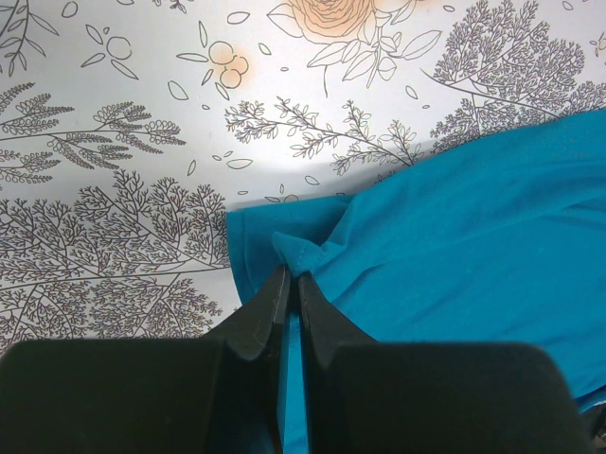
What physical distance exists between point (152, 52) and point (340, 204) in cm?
10.4

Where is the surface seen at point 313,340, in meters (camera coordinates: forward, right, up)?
(0.077, 0.004, -0.023)

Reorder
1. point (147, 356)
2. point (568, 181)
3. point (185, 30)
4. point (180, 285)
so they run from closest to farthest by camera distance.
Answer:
point (147, 356)
point (185, 30)
point (180, 285)
point (568, 181)

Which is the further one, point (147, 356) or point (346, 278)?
point (346, 278)

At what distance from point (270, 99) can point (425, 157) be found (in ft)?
0.286

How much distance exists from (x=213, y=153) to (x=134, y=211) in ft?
0.140

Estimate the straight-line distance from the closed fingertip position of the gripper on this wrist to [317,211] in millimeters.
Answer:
44

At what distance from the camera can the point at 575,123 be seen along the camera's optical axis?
0.202 meters

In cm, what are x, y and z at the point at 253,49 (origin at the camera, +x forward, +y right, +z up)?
(14.6, -1.7, 7.2)

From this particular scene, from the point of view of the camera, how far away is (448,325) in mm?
259

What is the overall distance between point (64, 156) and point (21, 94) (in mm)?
25

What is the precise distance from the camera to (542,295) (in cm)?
26.8

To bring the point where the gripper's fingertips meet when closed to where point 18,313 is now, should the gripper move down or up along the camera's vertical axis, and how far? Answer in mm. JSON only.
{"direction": "down", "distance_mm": 20}

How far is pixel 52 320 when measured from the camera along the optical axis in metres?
0.173

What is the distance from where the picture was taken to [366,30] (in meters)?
0.155

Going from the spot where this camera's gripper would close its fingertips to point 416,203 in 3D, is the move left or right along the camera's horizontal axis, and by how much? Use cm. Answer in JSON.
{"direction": "right", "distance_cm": 6.2}

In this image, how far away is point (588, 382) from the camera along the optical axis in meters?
0.325

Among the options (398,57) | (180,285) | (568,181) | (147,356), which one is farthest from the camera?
(568,181)

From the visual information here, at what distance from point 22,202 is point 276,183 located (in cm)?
10.5

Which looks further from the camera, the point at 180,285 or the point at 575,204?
the point at 575,204

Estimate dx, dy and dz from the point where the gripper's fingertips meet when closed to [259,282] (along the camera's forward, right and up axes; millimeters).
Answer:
(40, -17, -8)

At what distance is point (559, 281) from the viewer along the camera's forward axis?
26.4cm

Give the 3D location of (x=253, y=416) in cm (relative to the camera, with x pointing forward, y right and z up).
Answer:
(5.5, -0.6, -2.8)

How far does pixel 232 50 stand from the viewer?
14.4cm

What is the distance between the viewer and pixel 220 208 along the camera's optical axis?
0.566 ft

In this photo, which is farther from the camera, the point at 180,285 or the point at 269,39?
the point at 180,285

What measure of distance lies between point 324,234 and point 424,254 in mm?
68
